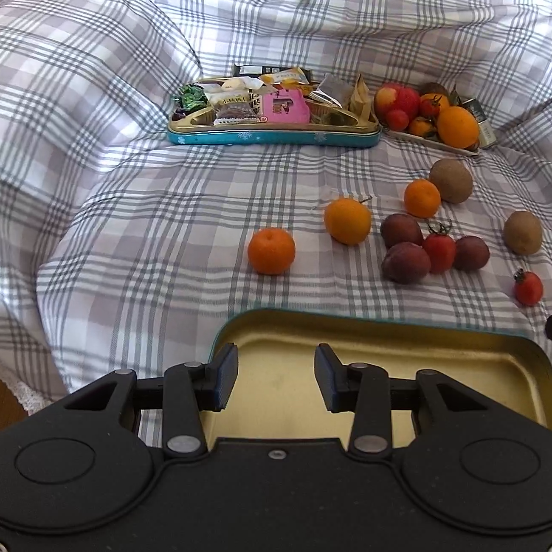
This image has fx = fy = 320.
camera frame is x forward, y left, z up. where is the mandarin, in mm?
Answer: (252, 6, 21)
